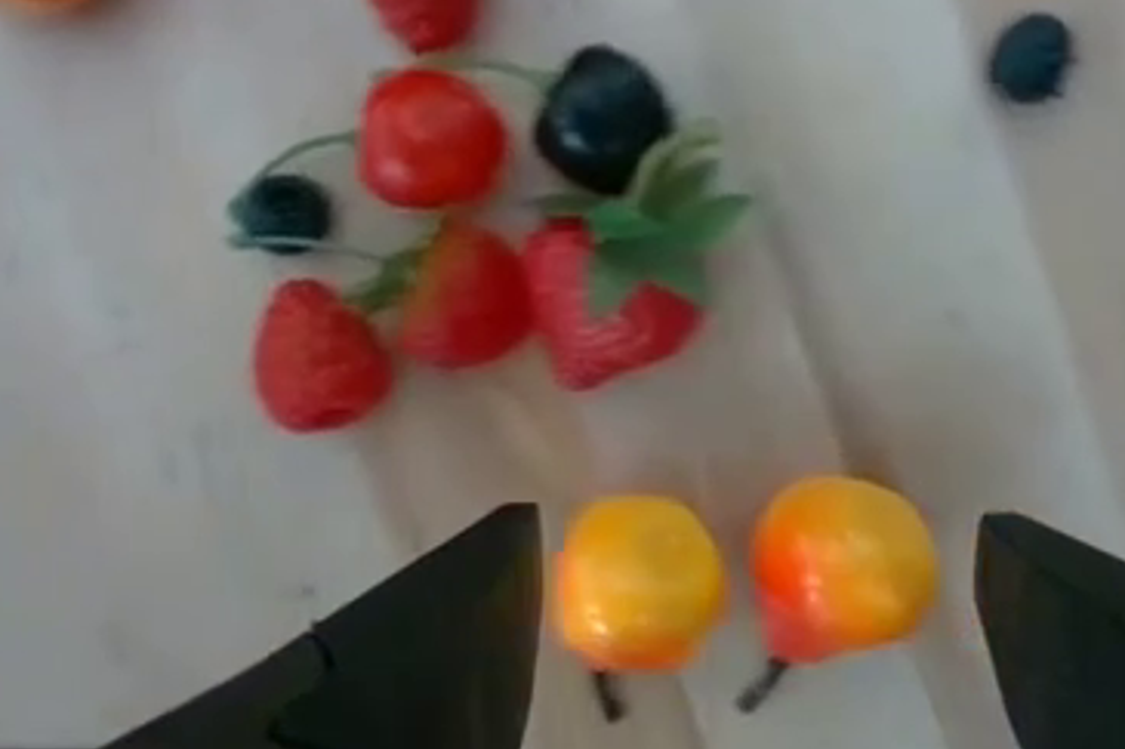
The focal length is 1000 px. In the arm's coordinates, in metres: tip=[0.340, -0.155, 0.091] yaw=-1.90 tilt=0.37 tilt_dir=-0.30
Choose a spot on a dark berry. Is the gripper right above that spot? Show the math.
Dark berry: at (1037, 44)
Spot straight below the gripper: (732, 487)
Offset right in the picture ≈ 0.052 m
Offset up in the picture ≈ 0.078 m
Picture right, in the arm's axes = (cos(yaw), sin(yaw)) = (cos(-1.90), sin(-1.90)) = (-0.323, -0.946)
Picture up, in the arm's axes = (-sin(yaw), cos(yaw)) = (0.946, -0.323)
Move = offset right * picture right + offset up * picture up = 0.052 * (-0.323, -0.946) + 0.078 * (0.946, -0.323) = (0.057, -0.074) m
Goal = tip + move = (0.340, -0.155) + (0.057, -0.074) = (0.397, -0.229) m
Distance to move = sqrt(0.057^2 + (-0.074)^2) = 0.093 m
Lined up (within 0.02 m)? 0.093 >= 0.02, so no
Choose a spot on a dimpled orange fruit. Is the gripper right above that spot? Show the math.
Dimpled orange fruit: at (639, 571)
Spot straight below the gripper: (732, 487)
Offset right in the picture ≈ -0.017 m
Offset up in the picture ≈ -0.012 m
Picture right, in the arm's axes = (cos(yaw), sin(yaw)) = (cos(-1.90), sin(-1.90)) = (-0.323, -0.946)
Picture up, in the arm's axes = (-sin(yaw), cos(yaw)) = (0.946, -0.323)
Move = offset right * picture right + offset up * picture up = -0.017 * (-0.323, -0.946) + (-0.012) * (0.946, -0.323) = (-0.006, 0.020) m
Goal = tip + move = (0.340, -0.155) + (-0.006, 0.020) = (0.334, -0.135) m
Distance to move = sqrt((-0.006)^2 + 0.020^2) = 0.021 m
Lined up (within 0.02 m)? 0.021 >= 0.02, so no
